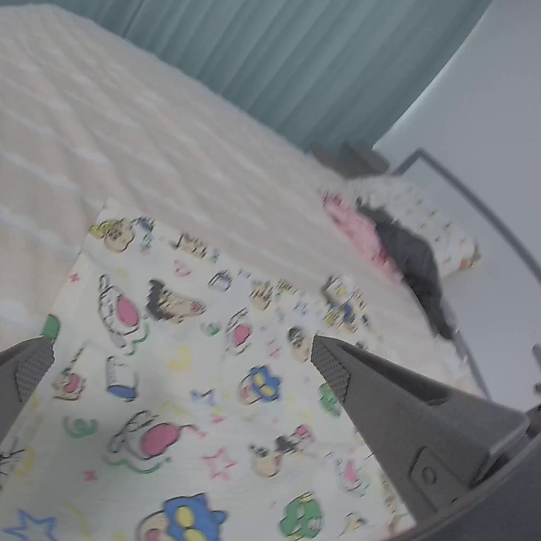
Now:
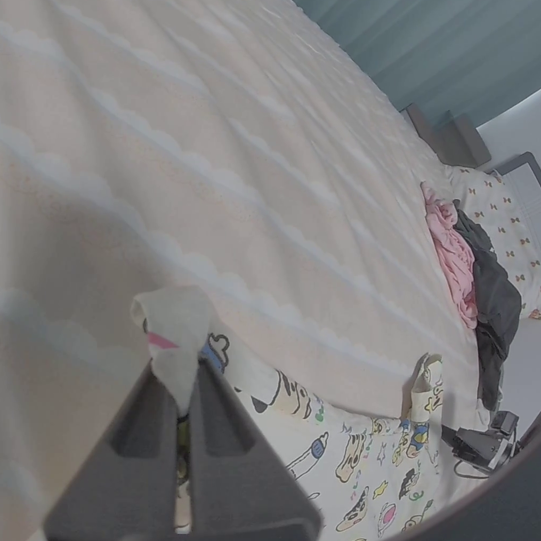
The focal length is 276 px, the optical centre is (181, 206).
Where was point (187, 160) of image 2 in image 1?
[140, 155]
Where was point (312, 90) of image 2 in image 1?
[213, 133]
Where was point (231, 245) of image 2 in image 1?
[167, 187]
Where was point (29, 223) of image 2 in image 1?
[77, 165]
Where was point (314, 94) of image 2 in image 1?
[214, 135]
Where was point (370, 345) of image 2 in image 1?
[273, 253]
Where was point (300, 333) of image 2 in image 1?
[215, 229]
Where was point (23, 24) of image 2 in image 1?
[51, 95]
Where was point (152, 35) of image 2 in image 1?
[113, 104]
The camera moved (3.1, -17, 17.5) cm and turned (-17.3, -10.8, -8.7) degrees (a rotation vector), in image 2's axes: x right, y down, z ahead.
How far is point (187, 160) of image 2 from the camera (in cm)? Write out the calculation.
Same point in image 1: (140, 155)
Lens distortion: small
With the camera's turn undone = (140, 155) rotated by (17.3, 10.8, 8.7) degrees = (207, 59)
Disparity in y = 59 - 160 = -101 px
Pixels from centre = 59 - 206 = -147 px
Depth = (focal length × move down - pixels from centre × move ahead) / disparity = (276 × (-17) - (-147) × 17.5) / (-101) = (-4692 - (-2572.5)) / (-101) = -2119.5 / (-101) = 21.0 cm
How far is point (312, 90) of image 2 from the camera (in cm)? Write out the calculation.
Same point in image 1: (213, 133)
Lens distortion: too large to triangulate
Depth by eye ≈ 41.1 cm
